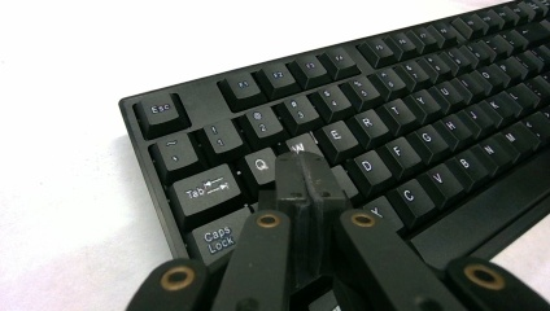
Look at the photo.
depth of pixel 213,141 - 11 cm
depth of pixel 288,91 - 14 cm
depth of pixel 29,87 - 14 cm
